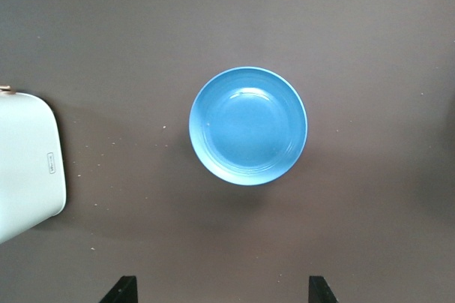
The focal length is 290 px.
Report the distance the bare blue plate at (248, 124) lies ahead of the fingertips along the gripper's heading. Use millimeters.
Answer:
About 350 mm
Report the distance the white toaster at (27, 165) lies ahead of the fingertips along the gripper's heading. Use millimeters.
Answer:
About 296 mm
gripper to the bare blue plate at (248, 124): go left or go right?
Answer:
Right
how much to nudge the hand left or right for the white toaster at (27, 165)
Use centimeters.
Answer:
33.0 cm to the left
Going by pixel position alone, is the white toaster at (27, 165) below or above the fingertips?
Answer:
Above
